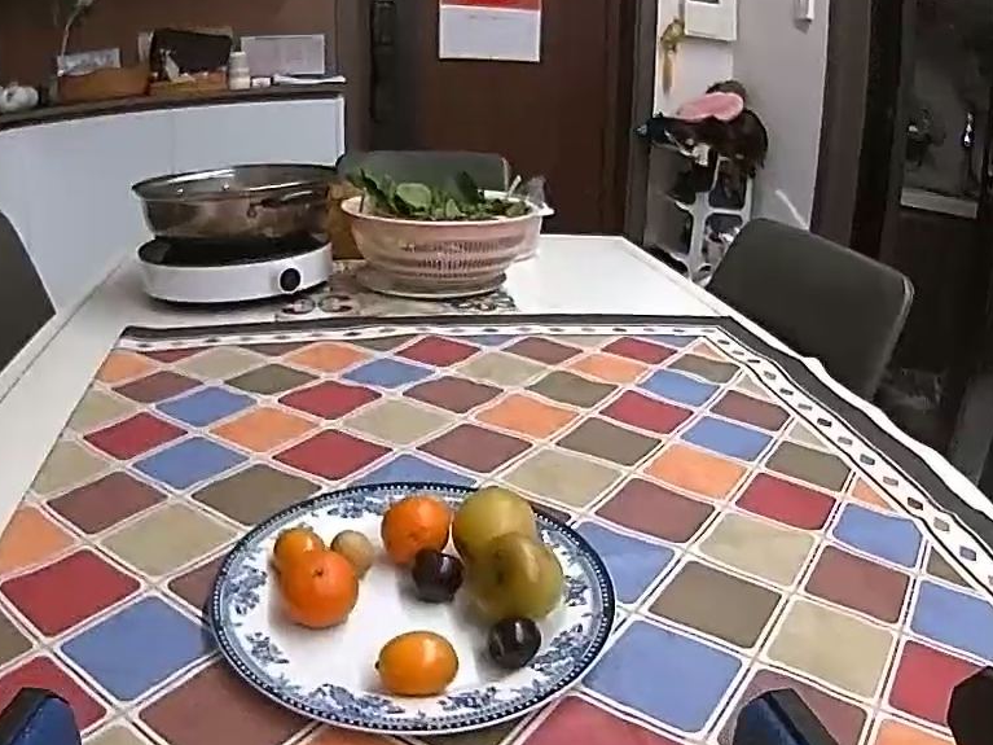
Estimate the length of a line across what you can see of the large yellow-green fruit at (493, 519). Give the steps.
Real size ~ 4.7 cm
Edges: (453, 536), (529, 505)
Size in the image = sqrt((529 - 453)**2 + (536 - 505)**2) = 82 px
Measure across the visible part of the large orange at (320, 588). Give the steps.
Real size ~ 4.0 cm
Edges: (309, 553), (334, 627)
Size in the image = sqrt((334 - 309)**2 + (627 - 553)**2) = 78 px
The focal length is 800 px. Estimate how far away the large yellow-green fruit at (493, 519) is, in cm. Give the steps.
Distance = focal length * real size / size in the image = 800 * 4.7 / 82 = 45.9 cm
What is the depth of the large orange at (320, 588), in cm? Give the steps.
Distance = focal length * real size / size in the image = 800 * 4.0 / 78 = 41.0 cm
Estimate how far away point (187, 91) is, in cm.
188.8
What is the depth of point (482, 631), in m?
0.41
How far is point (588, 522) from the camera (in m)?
0.51
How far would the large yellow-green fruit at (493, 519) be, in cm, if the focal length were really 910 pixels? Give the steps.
Distance = focal length * real size / size in the image = 910 * 4.7 / 82 = 52.2 cm
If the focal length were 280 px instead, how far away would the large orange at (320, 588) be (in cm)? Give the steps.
Distance = focal length * real size / size in the image = 280 * 4.0 / 78 = 14.4 cm
